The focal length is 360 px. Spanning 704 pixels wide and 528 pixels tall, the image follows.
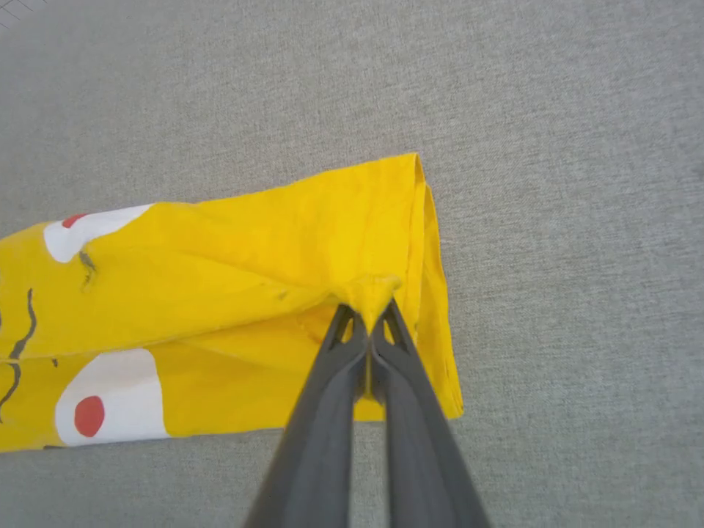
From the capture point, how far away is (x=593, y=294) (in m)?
0.14

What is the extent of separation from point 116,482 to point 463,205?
0.753 feet

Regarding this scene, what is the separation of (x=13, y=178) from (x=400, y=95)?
28.9 cm

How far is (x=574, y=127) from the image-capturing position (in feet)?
0.48

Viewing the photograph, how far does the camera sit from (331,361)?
7.6 cm

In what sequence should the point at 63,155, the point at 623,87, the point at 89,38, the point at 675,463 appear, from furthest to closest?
the point at 89,38 → the point at 63,155 → the point at 623,87 → the point at 675,463

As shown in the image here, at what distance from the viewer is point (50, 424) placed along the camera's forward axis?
7.80 inches

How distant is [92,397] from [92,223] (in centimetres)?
9.3

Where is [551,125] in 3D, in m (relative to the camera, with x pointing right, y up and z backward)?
(0.084, 0.058, -0.150)

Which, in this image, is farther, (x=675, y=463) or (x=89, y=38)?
(x=89, y=38)

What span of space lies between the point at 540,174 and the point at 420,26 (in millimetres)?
98

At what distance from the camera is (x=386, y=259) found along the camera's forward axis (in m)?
0.14

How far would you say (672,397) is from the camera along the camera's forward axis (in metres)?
0.12

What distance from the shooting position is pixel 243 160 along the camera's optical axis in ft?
0.64

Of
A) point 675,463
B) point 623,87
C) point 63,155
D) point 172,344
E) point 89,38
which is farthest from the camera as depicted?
point 89,38

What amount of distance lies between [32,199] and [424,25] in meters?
0.28

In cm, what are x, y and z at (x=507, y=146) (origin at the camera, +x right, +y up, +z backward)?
(6.7, 5.0, -15.4)

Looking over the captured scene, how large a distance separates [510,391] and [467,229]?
0.219ft

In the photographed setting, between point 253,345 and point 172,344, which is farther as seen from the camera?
point 172,344

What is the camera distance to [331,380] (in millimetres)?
71

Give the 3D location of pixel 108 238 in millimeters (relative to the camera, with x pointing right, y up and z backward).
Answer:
(-124, 13, -183)

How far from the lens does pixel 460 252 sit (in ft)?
0.50

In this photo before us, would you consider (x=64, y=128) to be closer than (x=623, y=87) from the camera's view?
No
